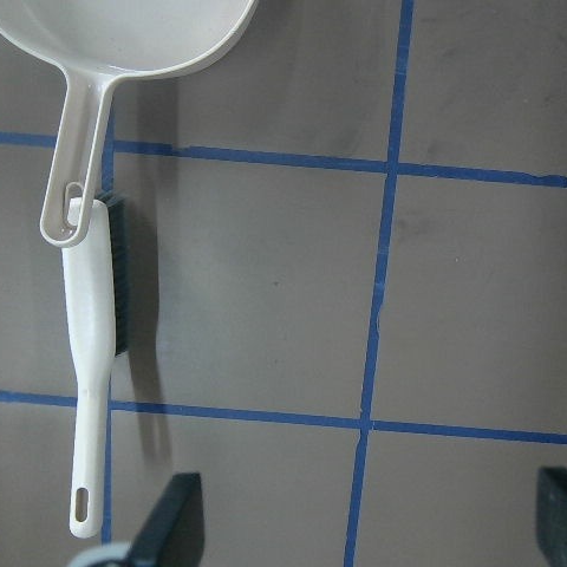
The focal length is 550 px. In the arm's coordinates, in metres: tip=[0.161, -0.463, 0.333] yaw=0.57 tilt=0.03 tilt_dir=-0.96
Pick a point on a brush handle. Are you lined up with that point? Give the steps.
Brush handle: at (89, 274)
Spot straight below the gripper: (341, 296)
Gap right in the image ≈ -0.203 m
Gap up in the image ≈ 0.032 m
Image right, in the arm's axes = (cos(yaw), sin(yaw)) = (cos(0.57), sin(0.57)) = (0.842, 0.540)
Image up, in the arm's axes = (-sin(yaw), cos(yaw)) = (-0.540, 0.842)
Move = gap right * image right + gap up * image up = -0.203 * (0.842, 0.540) + 0.032 * (-0.540, 0.842) = (-0.188, -0.083) m
Target = tip + move = (0.161, -0.463) + (-0.188, -0.083) = (-0.027, -0.546) m
Distance to move = sqrt((-0.188)^2 + (-0.083)^2) = 0.206 m
Lined up (within 0.02 m)? 0.206 >= 0.02, so no
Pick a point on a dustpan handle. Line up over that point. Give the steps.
Dustpan handle: at (76, 168)
Spot straight below the gripper: (341, 296)
Gap right in the image ≈ -0.193 m
Gap up in the image ≈ 0.113 m
Image right, in the arm's axes = (cos(yaw), sin(yaw)) = (cos(0.57), sin(0.57)) = (0.842, 0.540)
Image up, in the arm's axes = (-sin(yaw), cos(yaw)) = (-0.540, 0.842)
Move = gap right * image right + gap up * image up = -0.193 * (0.842, 0.540) + 0.113 * (-0.540, 0.842) = (-0.224, -0.009) m
Target = tip + move = (0.161, -0.463) + (-0.224, -0.009) = (-0.063, -0.472) m
Distance to move = sqrt((-0.224)^2 + (-0.009)^2) = 0.224 m
Lined up to begin with (within 0.02 m)? 0.224 >= 0.02, so no
